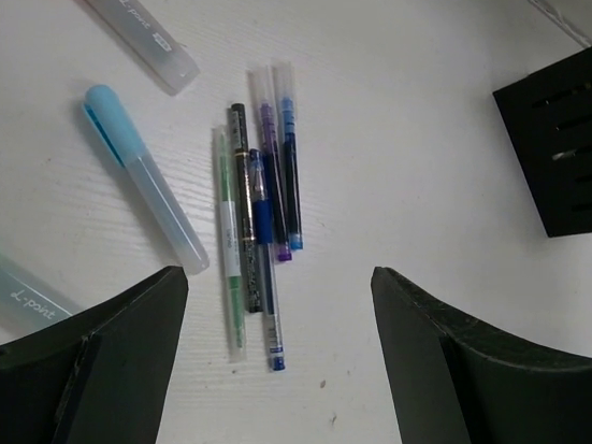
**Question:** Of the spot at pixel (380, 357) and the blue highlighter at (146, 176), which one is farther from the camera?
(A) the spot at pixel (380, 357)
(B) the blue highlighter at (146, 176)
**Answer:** A

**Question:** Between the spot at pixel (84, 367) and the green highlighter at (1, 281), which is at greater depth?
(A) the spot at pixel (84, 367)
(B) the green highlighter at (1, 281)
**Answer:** B

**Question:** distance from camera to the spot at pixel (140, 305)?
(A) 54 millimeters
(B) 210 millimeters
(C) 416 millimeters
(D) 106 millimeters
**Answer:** D

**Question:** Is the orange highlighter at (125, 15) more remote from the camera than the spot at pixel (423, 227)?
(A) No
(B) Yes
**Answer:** A

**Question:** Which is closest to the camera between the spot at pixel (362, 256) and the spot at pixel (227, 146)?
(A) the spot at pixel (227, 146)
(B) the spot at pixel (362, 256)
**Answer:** A

